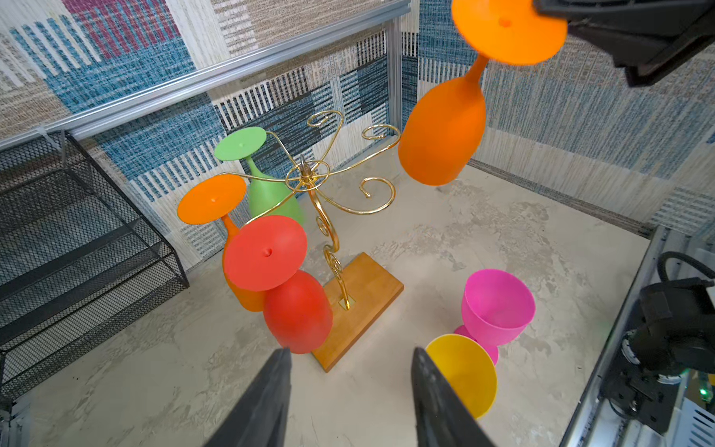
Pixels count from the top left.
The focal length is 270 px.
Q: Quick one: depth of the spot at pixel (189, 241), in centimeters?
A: about 66.6 cm
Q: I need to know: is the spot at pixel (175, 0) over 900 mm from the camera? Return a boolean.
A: false
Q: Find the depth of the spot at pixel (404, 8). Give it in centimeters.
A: about 68.8 cm
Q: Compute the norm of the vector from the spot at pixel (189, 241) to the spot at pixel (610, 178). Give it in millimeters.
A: about 1009 mm
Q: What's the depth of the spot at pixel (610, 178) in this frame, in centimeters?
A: about 61.6 cm
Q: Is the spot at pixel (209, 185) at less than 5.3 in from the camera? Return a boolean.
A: false
